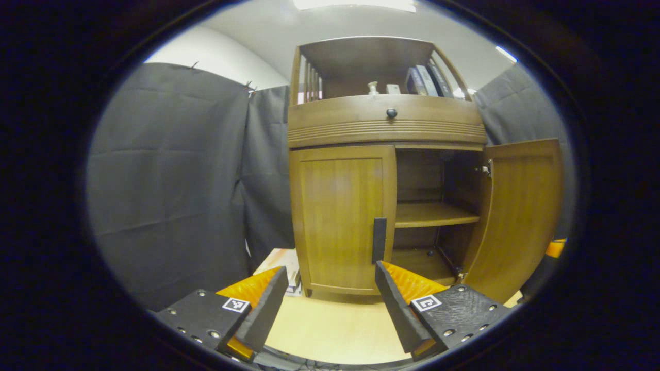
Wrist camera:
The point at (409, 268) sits 0.557 m from the camera.
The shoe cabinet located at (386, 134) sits 0.382 m from the camera.
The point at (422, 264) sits 0.571 m from the camera.
